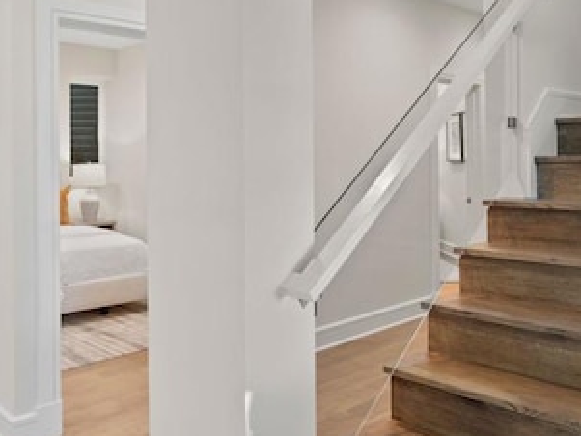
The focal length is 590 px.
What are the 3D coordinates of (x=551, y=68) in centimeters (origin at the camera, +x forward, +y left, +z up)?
(310, -125, 75)

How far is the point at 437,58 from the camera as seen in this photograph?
2.39 m

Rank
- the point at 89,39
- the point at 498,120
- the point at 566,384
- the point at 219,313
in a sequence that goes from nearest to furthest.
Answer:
the point at 219,313
the point at 566,384
the point at 498,120
the point at 89,39

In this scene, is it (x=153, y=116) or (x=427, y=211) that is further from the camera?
(x=427, y=211)

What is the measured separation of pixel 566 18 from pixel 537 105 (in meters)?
0.59

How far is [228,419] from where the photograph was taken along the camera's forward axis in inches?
62.8

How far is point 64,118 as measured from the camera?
641cm

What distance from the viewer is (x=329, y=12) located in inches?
158

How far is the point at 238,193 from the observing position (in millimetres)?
1518

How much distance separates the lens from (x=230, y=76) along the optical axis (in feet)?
4.92

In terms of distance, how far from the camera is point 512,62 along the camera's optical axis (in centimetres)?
278

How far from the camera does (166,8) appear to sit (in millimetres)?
1624

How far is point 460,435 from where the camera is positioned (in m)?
1.96

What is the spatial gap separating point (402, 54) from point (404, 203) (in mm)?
2030

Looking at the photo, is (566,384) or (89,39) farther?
(89,39)

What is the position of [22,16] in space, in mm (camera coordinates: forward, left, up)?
(2460, 1232, 928)

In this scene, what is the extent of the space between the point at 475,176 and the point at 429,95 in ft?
1.75

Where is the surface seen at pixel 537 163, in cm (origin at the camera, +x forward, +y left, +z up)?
(284, -106, 26)

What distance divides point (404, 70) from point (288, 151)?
1.73m

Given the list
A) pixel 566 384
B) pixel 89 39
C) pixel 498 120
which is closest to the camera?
pixel 566 384

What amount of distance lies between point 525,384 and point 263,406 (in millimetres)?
843

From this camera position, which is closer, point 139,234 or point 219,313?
point 219,313

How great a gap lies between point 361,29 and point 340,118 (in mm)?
871
